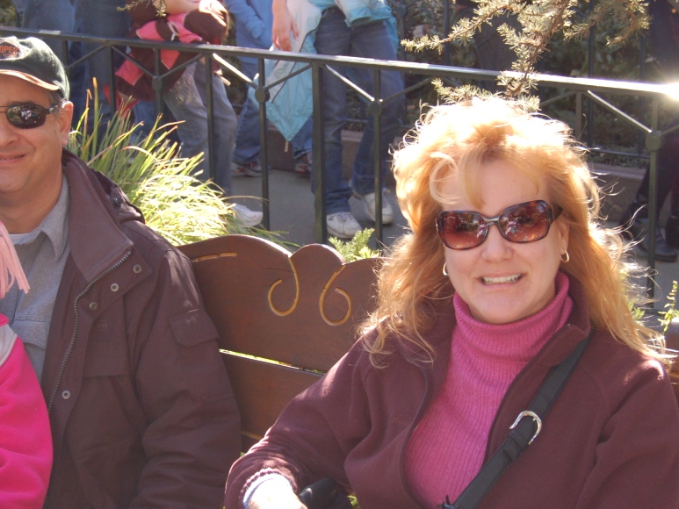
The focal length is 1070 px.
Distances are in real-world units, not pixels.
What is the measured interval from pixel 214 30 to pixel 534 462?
11.7 ft

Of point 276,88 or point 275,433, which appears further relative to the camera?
point 276,88

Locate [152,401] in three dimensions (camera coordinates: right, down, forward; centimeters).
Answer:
(-47, 37, 266)

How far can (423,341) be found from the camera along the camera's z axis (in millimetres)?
2319

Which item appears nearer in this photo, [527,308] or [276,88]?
[527,308]

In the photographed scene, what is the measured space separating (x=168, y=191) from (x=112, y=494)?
2056 mm

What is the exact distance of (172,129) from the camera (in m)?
5.22

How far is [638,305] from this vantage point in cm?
384

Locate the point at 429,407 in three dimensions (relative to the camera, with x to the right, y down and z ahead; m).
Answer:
(0.19, 0.32, 2.27)

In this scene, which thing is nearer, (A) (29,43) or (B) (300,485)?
(B) (300,485)

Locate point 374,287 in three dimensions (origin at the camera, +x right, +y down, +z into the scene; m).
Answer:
(0.09, 0.08, 2.63)

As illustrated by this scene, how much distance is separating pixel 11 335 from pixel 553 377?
1325mm

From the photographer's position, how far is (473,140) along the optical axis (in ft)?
7.32

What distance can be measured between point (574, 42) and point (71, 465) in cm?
618

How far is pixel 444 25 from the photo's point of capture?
26.2 feet

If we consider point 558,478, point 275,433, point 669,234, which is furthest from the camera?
point 669,234

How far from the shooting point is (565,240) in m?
2.28

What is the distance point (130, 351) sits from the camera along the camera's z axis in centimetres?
266

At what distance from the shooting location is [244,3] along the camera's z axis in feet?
26.2

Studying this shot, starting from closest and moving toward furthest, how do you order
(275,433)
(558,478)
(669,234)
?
1. (558,478)
2. (275,433)
3. (669,234)

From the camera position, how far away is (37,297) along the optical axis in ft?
9.07

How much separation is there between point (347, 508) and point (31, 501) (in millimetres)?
745

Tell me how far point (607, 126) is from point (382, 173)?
3.45 meters
